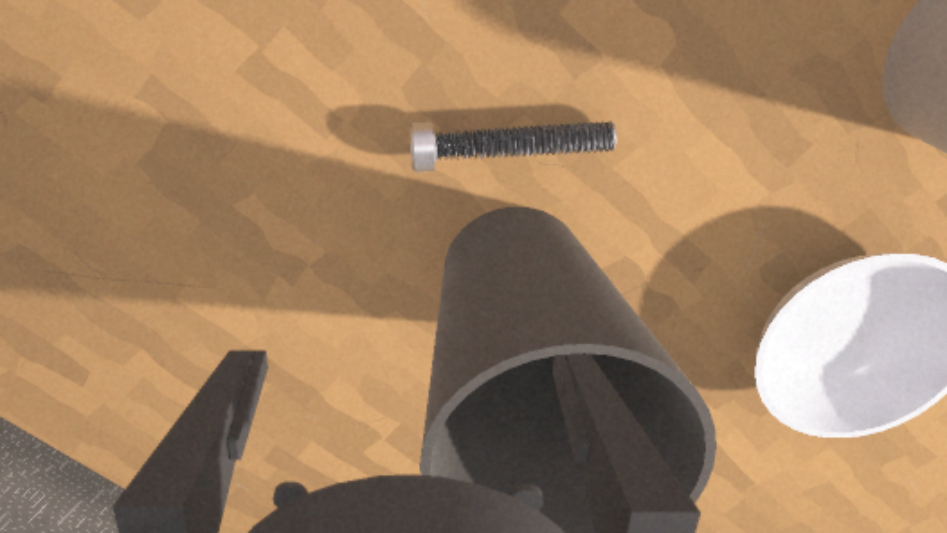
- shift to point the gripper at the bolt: Right: 4 centimetres / up: 1 centimetre.
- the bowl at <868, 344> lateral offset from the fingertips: Right: 20 centimetres.
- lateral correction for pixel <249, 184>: Left: 7 centimetres.
